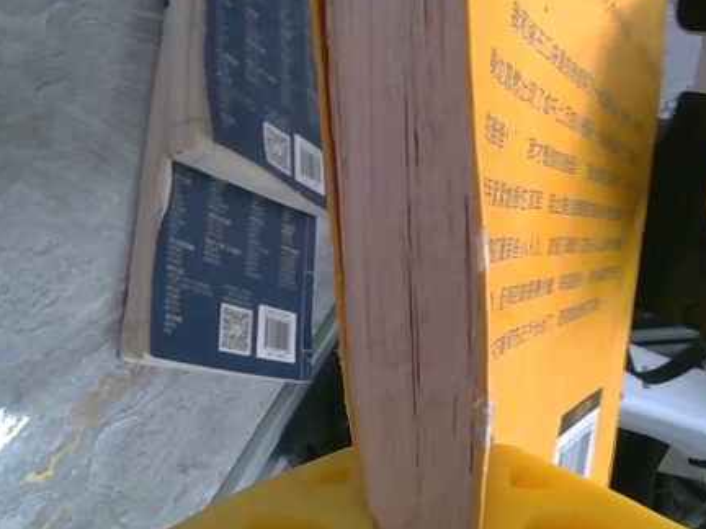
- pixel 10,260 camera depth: 10 inches.
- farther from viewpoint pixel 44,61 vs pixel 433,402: Pixel 44,61.
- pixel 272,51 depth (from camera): 15 inches.
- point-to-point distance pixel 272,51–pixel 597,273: 11 inches.
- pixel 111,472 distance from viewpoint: 11 inches.
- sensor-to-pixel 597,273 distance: 6 inches.
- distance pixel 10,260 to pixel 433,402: 10 inches.
